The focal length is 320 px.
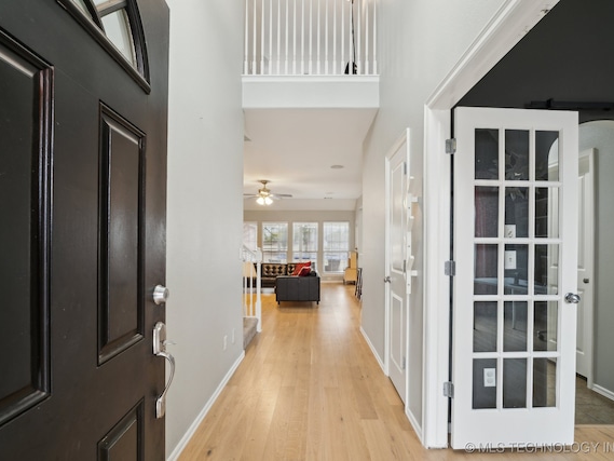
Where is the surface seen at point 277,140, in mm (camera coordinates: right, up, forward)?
(-408, 1274, 4520)

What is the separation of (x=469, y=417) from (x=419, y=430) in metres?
0.34

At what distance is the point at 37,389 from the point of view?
1.74 feet

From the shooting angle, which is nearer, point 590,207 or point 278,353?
point 590,207

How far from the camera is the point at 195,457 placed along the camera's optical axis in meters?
1.90

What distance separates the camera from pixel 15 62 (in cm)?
50

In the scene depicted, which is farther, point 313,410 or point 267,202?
point 267,202

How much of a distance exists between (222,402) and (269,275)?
21.5 feet

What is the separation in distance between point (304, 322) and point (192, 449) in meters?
3.32

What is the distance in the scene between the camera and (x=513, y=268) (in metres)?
1.96

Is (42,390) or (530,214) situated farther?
(530,214)

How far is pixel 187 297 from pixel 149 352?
3.68 feet

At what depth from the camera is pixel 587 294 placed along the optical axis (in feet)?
9.30

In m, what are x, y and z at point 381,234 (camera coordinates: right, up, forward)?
(0.83, -0.05, 3.48)

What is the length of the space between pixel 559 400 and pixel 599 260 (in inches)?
60.8

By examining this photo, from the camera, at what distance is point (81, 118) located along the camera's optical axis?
0.64 metres

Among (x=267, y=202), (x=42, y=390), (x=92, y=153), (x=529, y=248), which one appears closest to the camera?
(x=42, y=390)

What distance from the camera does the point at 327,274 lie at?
1090cm

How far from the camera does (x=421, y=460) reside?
6.02 feet

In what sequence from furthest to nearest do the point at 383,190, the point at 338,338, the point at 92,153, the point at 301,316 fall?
1. the point at 301,316
2. the point at 338,338
3. the point at 383,190
4. the point at 92,153

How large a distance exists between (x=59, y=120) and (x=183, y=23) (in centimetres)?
181

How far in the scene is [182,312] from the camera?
1.94 meters

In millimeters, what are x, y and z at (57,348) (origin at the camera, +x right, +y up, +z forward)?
(-444, -210, 578)
